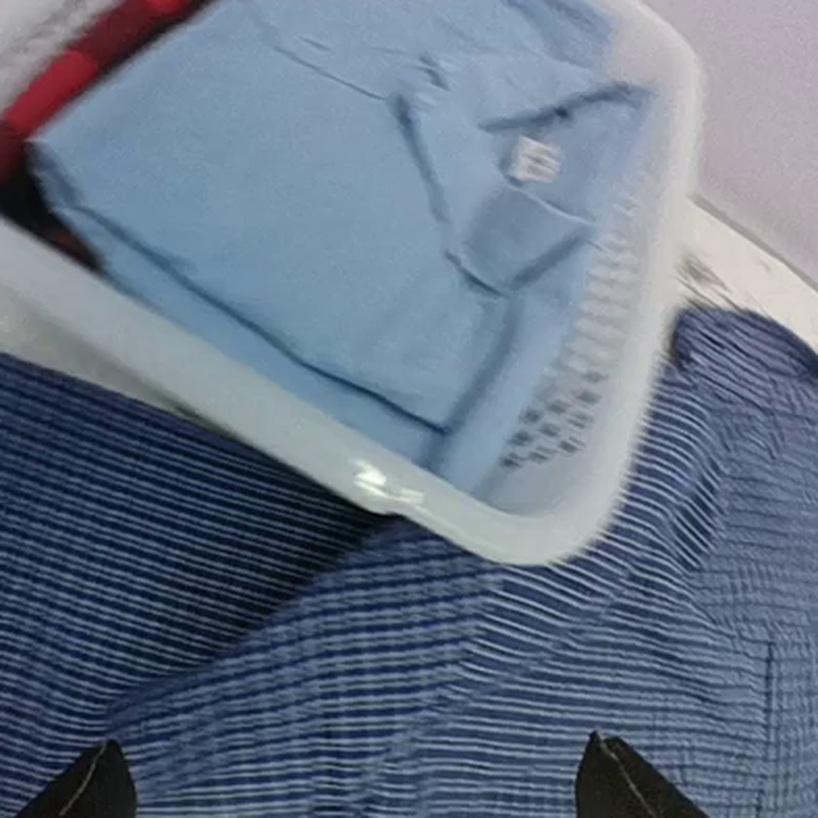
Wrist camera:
If you cut the picture in two and binned the half without the collar, which half, right or left, did you bin? Answer: left
Is the collar closer to the right or left edge of the photo? Answer: right
